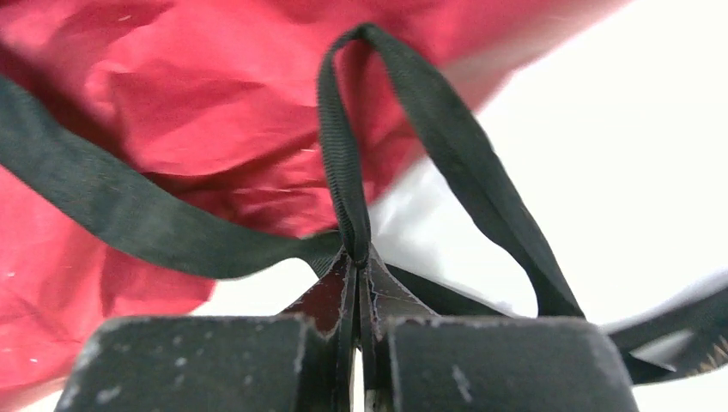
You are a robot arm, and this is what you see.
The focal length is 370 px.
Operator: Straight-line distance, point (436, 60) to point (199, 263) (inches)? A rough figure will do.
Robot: 5 inches
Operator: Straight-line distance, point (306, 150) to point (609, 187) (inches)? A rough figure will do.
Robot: 5 inches
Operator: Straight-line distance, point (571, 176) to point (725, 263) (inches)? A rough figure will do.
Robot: 3 inches
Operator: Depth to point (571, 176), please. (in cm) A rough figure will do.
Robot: 16 centimeters
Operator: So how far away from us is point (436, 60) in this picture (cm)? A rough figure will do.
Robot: 14 centimeters
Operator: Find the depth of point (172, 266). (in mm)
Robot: 140 millimeters
